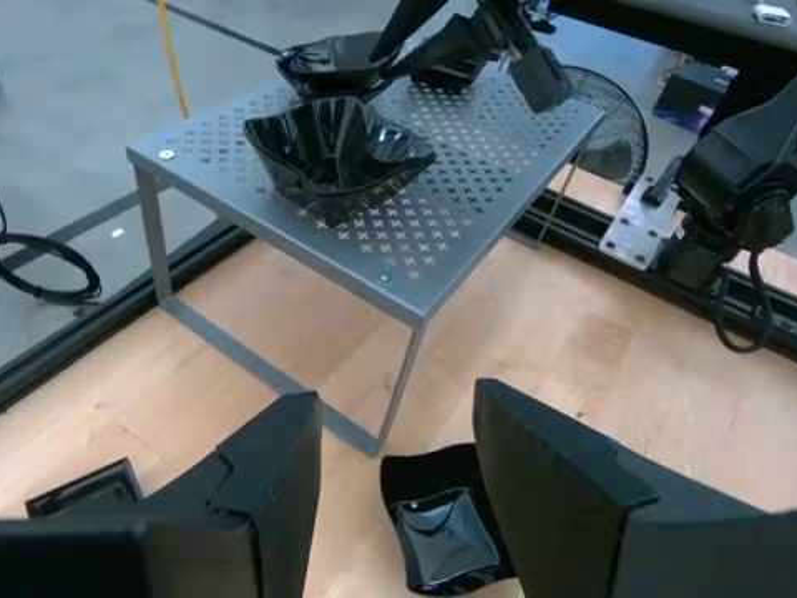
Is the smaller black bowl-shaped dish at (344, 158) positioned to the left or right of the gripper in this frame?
Looks like left.
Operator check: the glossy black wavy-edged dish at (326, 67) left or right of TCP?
Looks like left.
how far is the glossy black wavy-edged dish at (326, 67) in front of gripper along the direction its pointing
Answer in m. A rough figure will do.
Close to 0.32 m.
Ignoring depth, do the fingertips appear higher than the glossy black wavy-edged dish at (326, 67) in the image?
No.
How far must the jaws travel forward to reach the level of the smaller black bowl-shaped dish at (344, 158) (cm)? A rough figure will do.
Roughly 27 cm.
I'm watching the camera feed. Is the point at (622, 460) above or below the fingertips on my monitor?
The point at (622, 460) appears below the fingertips in the shot.
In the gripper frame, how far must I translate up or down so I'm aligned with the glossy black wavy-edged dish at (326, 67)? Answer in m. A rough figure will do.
You'd move 0.08 m up.
